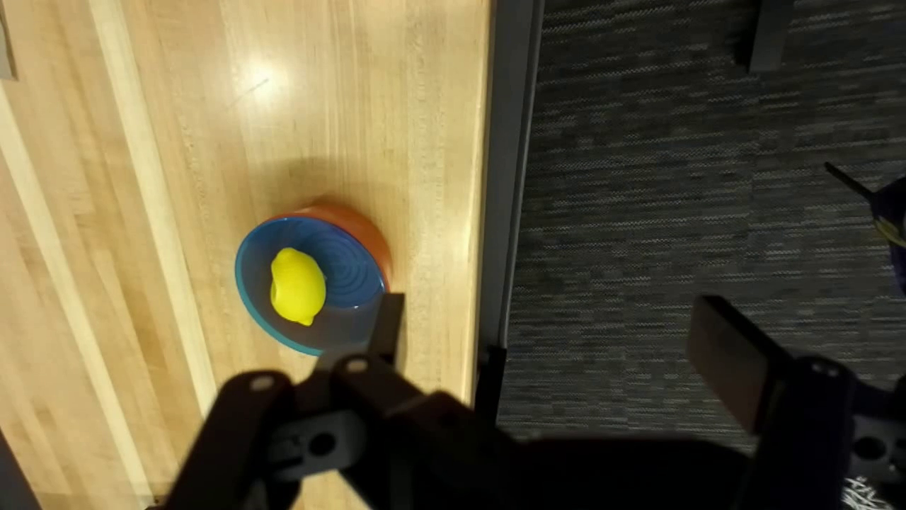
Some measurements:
the blue bowl seen at <341, 326> camera range: 0.40 metres
width (the yellow lemon seen at <297, 285>): 0.04 metres
